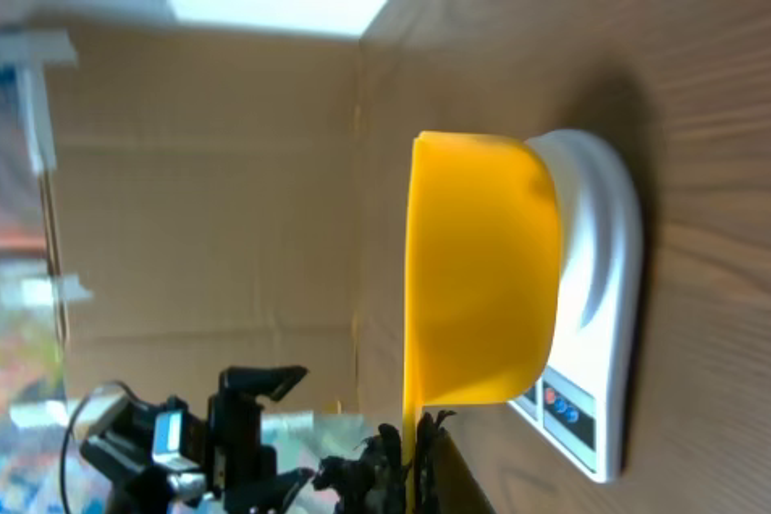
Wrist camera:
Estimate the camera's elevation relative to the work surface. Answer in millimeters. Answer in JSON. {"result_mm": 222}
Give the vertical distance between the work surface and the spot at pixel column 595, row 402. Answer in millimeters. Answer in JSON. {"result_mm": 22}
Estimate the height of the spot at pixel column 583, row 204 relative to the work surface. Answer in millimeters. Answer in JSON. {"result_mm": 38}
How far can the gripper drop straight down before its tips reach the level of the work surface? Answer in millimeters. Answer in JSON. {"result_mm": 199}
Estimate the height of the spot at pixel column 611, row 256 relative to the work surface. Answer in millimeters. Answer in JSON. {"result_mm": 25}
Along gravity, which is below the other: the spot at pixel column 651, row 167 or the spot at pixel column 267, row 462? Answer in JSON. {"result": "spot at pixel column 651, row 167"}
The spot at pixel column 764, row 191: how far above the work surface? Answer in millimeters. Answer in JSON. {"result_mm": 0}
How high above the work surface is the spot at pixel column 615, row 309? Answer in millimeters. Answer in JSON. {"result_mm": 21}
